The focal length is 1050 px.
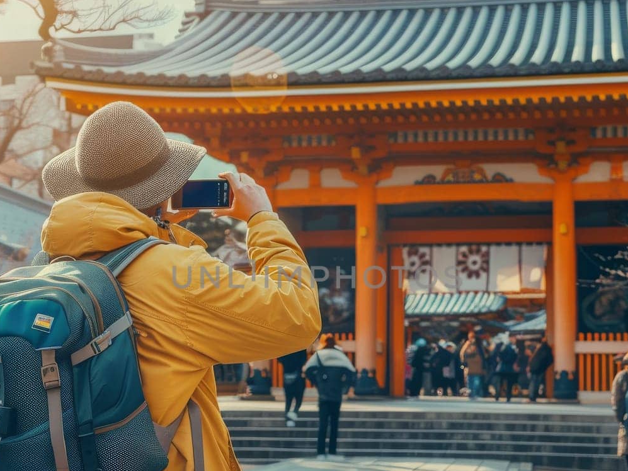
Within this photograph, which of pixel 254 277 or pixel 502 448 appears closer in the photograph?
pixel 254 277

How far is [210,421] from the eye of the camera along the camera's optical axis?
2.07 metres

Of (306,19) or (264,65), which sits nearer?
(264,65)

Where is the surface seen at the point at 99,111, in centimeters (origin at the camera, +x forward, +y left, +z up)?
(221, 45, 26)

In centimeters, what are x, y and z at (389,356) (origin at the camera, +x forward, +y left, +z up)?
(1895, -136, -217)

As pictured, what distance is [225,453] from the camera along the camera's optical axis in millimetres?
2087

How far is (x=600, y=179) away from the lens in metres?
17.1

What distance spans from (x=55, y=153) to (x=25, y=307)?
33489 millimetres

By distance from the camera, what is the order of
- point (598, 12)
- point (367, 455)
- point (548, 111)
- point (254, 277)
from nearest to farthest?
point (254, 277)
point (367, 455)
point (548, 111)
point (598, 12)

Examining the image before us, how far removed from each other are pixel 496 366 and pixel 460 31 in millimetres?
7428

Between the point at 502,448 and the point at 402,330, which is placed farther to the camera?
the point at 402,330

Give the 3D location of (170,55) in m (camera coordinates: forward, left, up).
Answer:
(19.61, 2.65, 3.33)

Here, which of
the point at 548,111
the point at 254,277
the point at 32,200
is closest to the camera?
the point at 254,277

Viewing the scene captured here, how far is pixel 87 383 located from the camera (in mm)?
1881

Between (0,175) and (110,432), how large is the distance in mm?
40581

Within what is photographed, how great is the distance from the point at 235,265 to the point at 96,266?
17794mm

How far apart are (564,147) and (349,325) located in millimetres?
5126

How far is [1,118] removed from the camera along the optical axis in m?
38.8

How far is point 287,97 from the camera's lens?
1632 centimetres

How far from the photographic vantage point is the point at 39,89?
36.8m

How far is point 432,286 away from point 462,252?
831 mm

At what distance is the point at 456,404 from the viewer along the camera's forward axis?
17702 mm

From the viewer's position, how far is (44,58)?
1635cm
